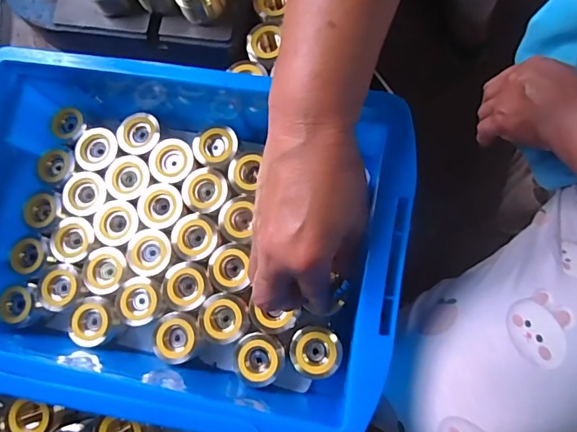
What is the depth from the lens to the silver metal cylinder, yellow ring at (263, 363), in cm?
36.4
